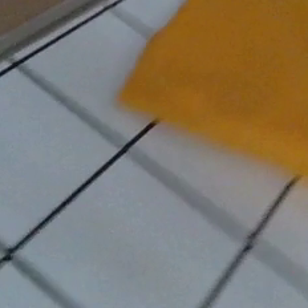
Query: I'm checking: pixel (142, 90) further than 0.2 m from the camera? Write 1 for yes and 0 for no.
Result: 1
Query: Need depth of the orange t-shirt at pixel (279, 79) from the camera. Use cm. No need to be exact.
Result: That's 40 cm.
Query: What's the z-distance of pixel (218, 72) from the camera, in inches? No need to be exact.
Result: That's 15 in.
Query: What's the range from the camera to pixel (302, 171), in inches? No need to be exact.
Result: It's 14 in away.
